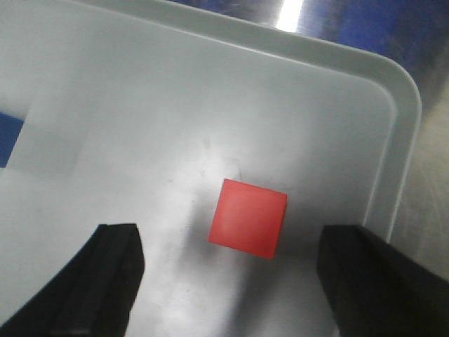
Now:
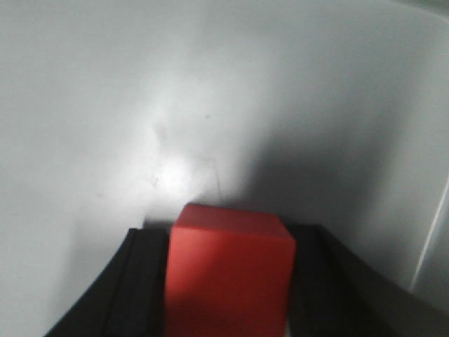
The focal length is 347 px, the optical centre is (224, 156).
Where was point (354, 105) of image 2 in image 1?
[318, 129]
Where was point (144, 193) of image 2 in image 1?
[196, 179]
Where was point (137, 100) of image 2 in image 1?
[195, 126]
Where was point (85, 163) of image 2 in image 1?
[162, 162]
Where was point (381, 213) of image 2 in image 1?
[334, 190]
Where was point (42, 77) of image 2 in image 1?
[140, 113]
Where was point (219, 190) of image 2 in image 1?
[240, 177]
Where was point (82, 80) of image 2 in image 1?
[163, 115]
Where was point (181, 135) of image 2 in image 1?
[219, 146]
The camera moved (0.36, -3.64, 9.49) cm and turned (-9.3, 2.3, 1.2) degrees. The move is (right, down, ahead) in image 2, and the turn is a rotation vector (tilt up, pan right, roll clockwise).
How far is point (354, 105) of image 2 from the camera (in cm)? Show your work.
Same point in image 1: (318, 129)
Lens distortion: small
Without the rotation = (318, 129) rotated by (9.3, -2.3, -1.2) degrees = (304, 70)
Parallax in x = 304 − 354 = -50 px
Pixels from centre = 304 − 224 = 80 px
Depth = (focal length × move right − pixels from centre × move ahead) ÷ parallax = (347 × 0.36 − 80 × 9.49) ÷ (-50) = (124.92 − 759.2) ÷ (-50) = -634.28 ÷ (-50) = 12.7 cm
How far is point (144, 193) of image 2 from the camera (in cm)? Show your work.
Same point in image 1: (196, 179)
Lens distortion: small
Without the rotation = (196, 179) rotated by (9.3, -2.3, -1.2) degrees = (182, 123)
Parallax in y = 123 − 193 = -70 px
Pixels from centre = 123 − 156 = -33 px
Depth = (focal length × move down − pixels from centre × move ahead) ÷ parallax = (347 × (-3.64) − (-33) × 9.49) ÷ (-70) = (-1263.08 − (-313.17)) ÷ (-70) = -949.91 ÷ (-70) = 13.6 cm
